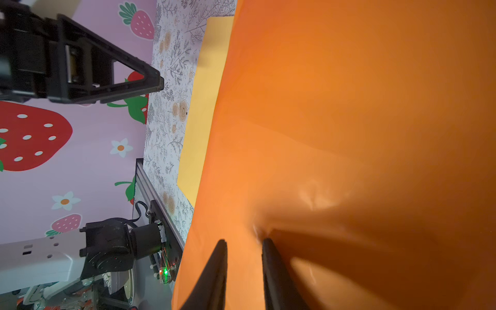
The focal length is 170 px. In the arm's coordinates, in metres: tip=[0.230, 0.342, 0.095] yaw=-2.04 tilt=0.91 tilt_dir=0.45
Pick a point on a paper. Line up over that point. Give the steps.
Paper: at (212, 56)
Going straight down, the gripper lands at: (260, 243)
Gap right in the picture ≈ -0.158 m
Gap up in the picture ≈ 0.197 m
Picture right, in the arm's axes = (cos(yaw), sin(yaw)) = (cos(-2.04), sin(-2.04)) = (-0.452, -0.892)
Picture up, in the arm's axes = (-sin(yaw), cos(yaw)) = (0.892, -0.452)
Move = gap right × picture right + gap up × picture up = -0.158 × (-0.452, -0.892) + 0.197 × (0.892, -0.452) = (0.247, 0.052) m
New position = tip + move = (0.230, 0.342) + (0.247, 0.052) = (0.477, 0.394) m
Distance to move = √(0.247² + 0.052²) = 0.252 m
Lined up before moving (within 0.02 m)? 0.252 ≥ 0.02, so no
